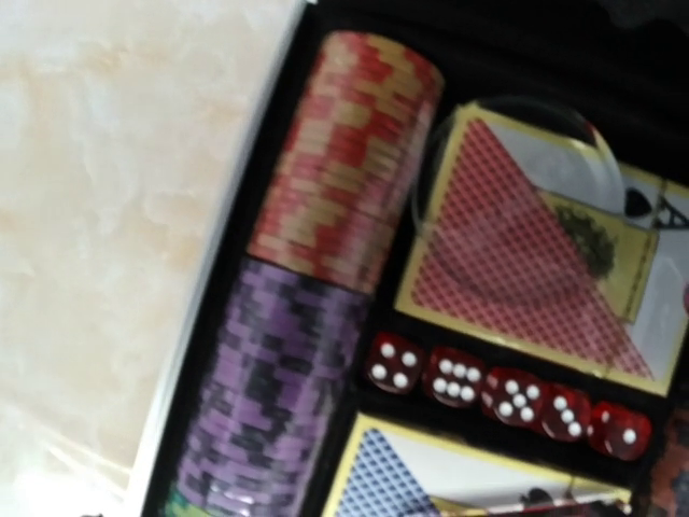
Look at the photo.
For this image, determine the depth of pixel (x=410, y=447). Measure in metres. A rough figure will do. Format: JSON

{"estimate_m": 0.16}

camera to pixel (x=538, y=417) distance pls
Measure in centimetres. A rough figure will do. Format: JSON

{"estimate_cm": 16}

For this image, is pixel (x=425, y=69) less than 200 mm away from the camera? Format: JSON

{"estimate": true}

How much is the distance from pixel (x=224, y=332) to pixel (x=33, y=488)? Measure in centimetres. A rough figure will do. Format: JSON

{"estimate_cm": 11}

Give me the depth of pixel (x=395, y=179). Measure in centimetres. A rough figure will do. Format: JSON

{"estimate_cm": 15}

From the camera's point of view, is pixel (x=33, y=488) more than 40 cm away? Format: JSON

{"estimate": false}

